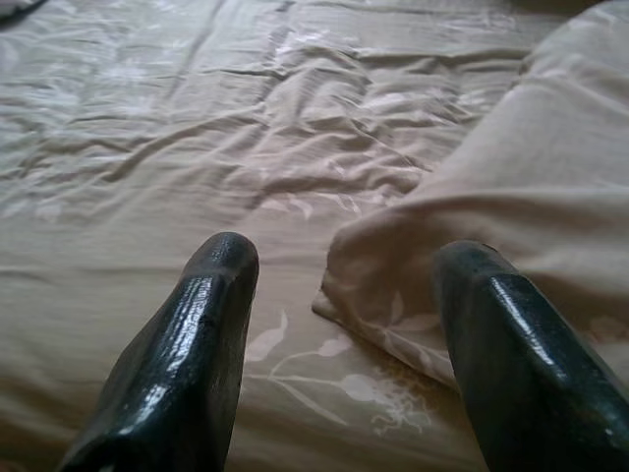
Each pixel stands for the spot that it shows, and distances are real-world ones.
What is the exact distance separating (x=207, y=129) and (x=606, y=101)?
1.529 ft

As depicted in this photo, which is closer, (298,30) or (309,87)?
(309,87)

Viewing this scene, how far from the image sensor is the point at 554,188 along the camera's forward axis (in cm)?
31.1

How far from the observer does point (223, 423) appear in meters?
0.071

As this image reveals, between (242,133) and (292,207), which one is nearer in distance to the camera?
(292,207)

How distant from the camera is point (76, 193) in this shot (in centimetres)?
46.7

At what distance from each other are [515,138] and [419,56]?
0.377 meters

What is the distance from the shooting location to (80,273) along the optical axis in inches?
15.55

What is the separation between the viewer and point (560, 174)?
12.79 inches

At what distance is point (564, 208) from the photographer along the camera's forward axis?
0.292 metres

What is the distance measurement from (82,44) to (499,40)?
2.461 ft

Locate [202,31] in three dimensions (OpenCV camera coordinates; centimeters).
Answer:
(-20.9, -37.7, 73.9)

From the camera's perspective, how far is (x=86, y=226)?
1.427 feet

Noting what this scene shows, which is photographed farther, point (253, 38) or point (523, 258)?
point (253, 38)

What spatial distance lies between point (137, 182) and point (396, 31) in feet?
1.788

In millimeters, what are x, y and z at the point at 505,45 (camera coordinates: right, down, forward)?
(337, -335, 701)

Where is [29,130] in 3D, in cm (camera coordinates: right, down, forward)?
(-39.1, -14.3, 54.3)

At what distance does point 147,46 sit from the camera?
70.4 cm

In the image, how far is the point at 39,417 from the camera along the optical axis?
0.329 meters

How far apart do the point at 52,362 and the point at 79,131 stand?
13.32 inches

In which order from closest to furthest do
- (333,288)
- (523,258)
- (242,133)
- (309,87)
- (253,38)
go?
(523,258) < (333,288) < (242,133) < (309,87) < (253,38)

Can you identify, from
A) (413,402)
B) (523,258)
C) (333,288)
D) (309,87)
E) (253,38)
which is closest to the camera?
(523,258)

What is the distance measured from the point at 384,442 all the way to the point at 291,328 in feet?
0.388
